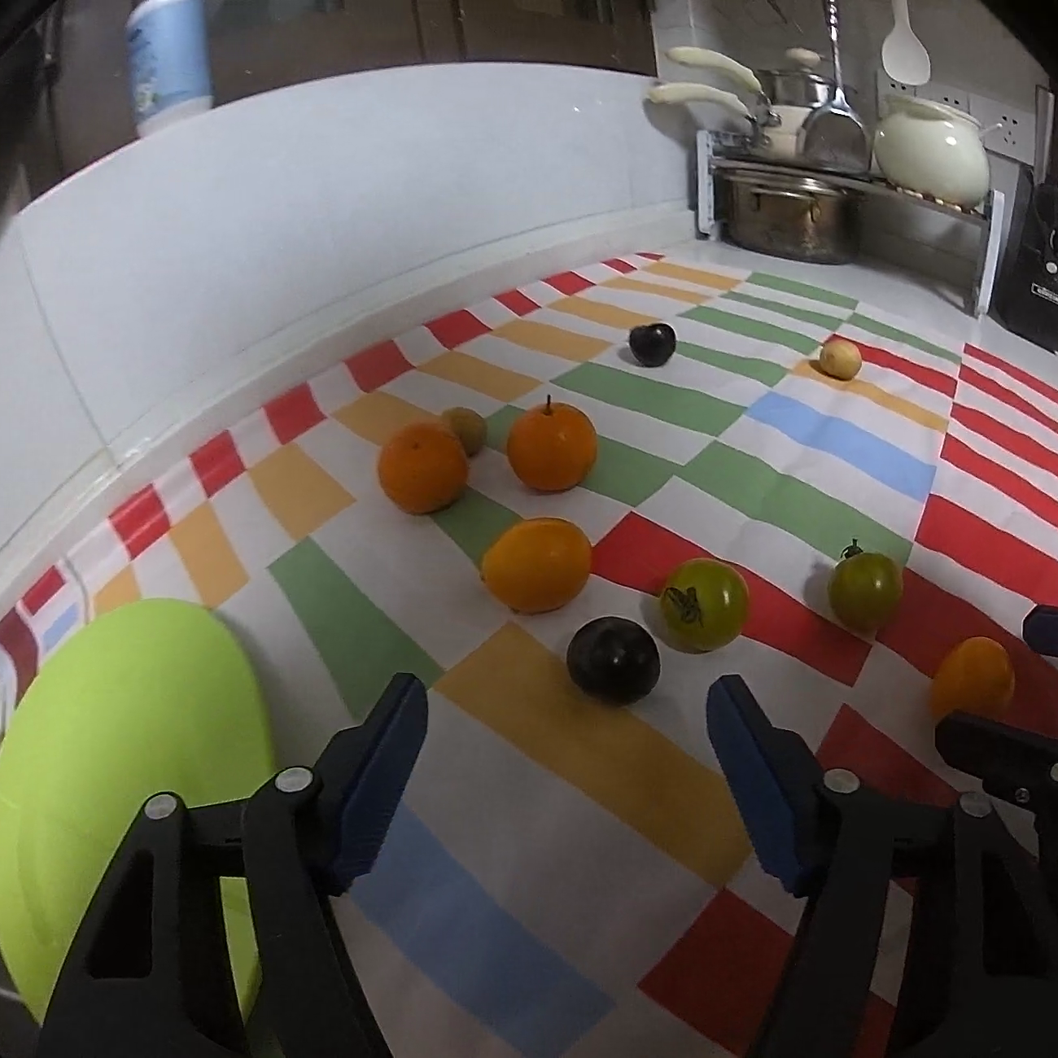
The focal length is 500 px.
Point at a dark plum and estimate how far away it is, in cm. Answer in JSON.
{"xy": [614, 660], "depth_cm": 13.7}
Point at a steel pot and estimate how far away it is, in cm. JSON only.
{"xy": [783, 216], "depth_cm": 47.3}
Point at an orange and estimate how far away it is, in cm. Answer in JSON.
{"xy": [536, 565], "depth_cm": 16.2}
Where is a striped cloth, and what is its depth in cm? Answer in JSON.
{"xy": [832, 430], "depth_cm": 23.9}
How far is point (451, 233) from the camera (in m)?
0.357
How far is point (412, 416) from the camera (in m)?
0.289
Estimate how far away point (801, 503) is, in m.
0.202
